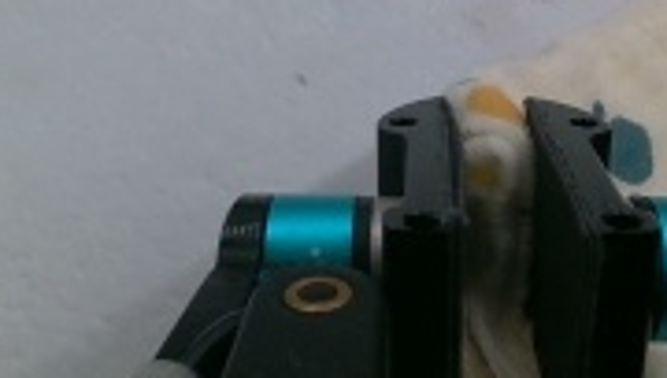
Is the spot at (509, 346) more in the foreground than the spot at (609, 68)? Answer in JSON.
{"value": true}
depth from camera for the spot at (309, 235)
[centimeters] Round it. Answer in JSON.
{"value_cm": 8}
Out of the spot at (142, 250) and the spot at (576, 27), which is closer in? Answer in JSON.
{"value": "spot at (142, 250)"}
How far is the spot at (505, 38) from where the picture was taken? [centimeters] Round it. Answer in JSON.
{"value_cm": 16}
Find the depth of the spot at (90, 35). [centimeters] Round it. Answer in JSON.
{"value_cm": 15}
